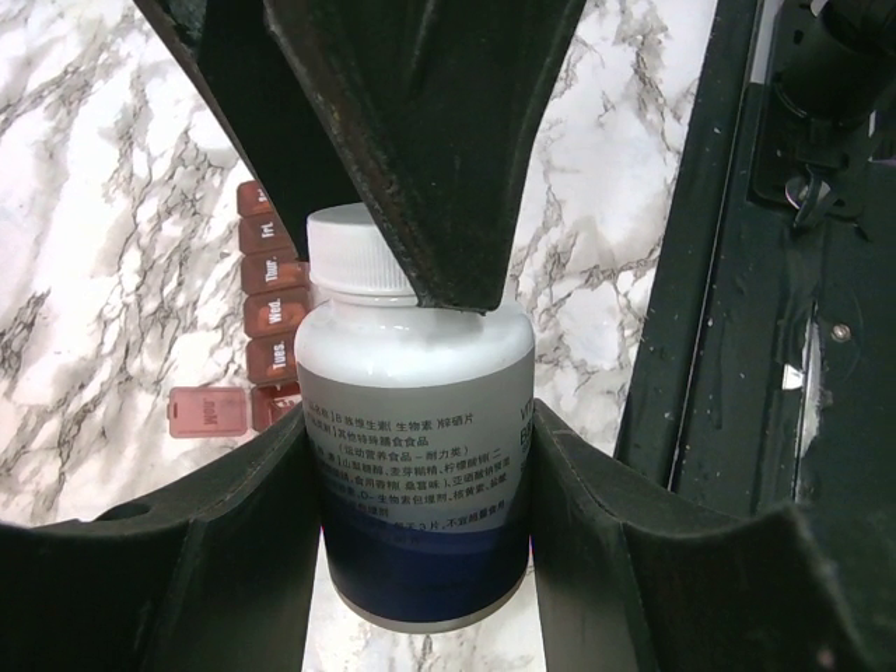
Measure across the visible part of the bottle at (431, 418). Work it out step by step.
Physical size: about 4.5 cm
Opposite edges: (305, 418), (531, 418)
Size in pixels = 531 - 305 = 226 px
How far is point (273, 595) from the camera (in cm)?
9.7
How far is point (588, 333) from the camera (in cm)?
33.6
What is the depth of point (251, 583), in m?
0.087
